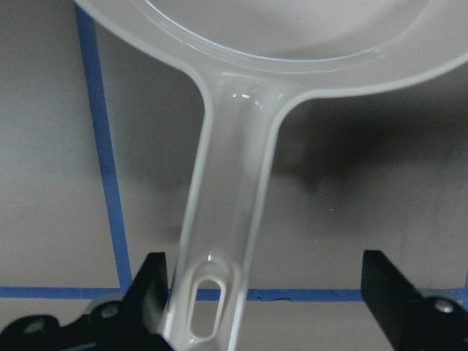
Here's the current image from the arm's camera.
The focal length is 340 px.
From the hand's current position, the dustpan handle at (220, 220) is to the left.
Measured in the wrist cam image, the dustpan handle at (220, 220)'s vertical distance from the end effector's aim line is 1.4 centimetres up.
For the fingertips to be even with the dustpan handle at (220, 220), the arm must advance 1.2 centimetres.
